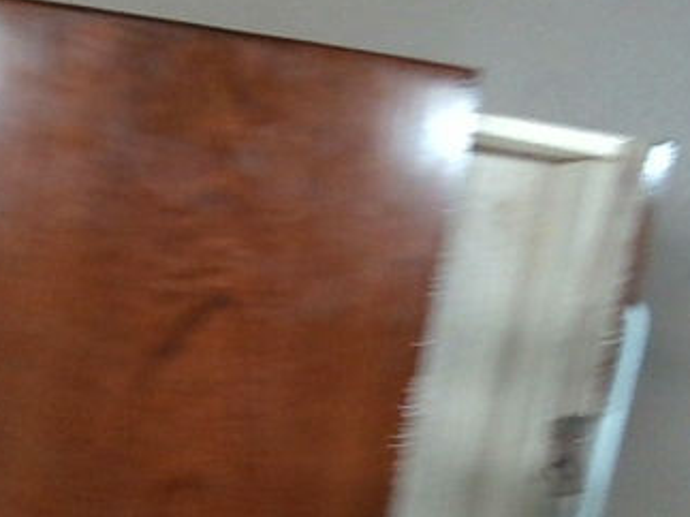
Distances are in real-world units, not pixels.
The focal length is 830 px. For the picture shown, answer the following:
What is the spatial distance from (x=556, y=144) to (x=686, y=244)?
0.679 feet

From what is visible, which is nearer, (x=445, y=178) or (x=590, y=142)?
(x=445, y=178)

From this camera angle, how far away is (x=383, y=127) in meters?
0.384

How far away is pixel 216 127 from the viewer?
36.9cm

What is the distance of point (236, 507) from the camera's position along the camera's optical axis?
0.385 meters

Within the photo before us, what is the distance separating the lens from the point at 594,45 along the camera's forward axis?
621 mm

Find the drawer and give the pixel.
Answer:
[505,392]

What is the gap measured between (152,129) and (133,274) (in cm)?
6.4

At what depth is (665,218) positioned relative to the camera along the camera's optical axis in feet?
2.114

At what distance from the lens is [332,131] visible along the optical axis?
1.244 feet

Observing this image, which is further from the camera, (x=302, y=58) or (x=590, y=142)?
(x=590, y=142)

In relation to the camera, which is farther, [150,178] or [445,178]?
[445,178]

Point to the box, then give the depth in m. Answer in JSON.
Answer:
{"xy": [144, 351], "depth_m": 0.370}

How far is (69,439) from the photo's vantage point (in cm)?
36.7

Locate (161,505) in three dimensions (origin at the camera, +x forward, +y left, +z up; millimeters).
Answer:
(378, 87, -117)

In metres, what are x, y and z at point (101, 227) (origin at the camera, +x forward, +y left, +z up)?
(0.362, 0.108, 0.014)

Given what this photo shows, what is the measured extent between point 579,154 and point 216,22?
0.249 metres

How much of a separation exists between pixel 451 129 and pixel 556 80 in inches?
10.05

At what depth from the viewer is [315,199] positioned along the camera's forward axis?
1.247ft
